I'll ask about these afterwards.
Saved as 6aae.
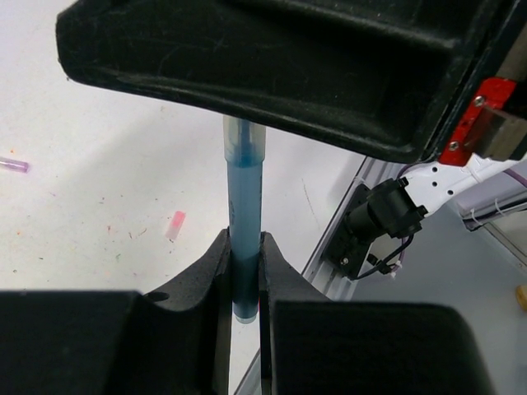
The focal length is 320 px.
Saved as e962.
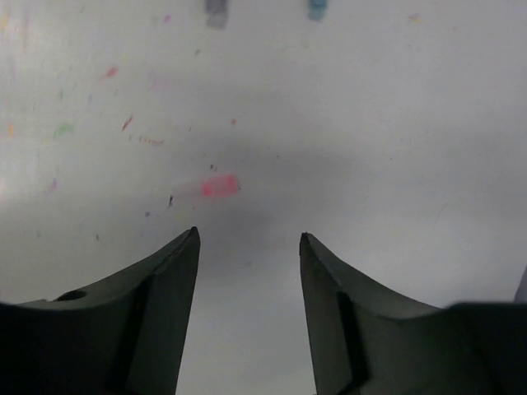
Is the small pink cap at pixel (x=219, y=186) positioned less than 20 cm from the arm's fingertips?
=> Yep
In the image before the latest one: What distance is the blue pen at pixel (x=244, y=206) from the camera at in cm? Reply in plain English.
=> Approximately 10.6 cm.
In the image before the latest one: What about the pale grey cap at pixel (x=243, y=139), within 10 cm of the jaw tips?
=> Yep
